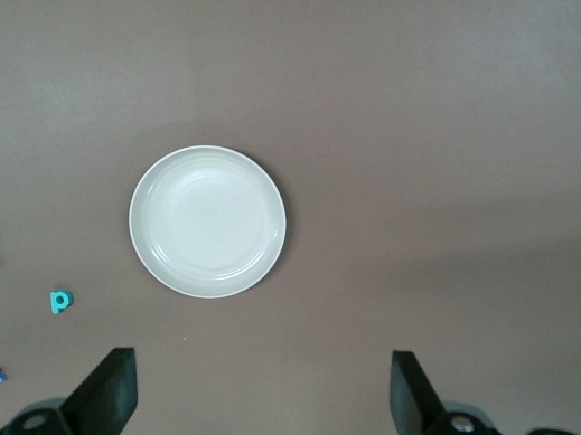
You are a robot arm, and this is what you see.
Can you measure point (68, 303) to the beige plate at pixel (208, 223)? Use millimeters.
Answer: 227
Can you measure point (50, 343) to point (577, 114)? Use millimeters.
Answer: 773
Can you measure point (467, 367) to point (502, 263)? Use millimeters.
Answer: 157
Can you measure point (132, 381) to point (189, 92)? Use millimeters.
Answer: 453
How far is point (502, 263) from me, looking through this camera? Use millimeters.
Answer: 581
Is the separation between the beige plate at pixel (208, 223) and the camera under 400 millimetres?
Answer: No.
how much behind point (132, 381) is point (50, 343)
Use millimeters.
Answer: 464
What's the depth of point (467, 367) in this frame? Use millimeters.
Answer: 612
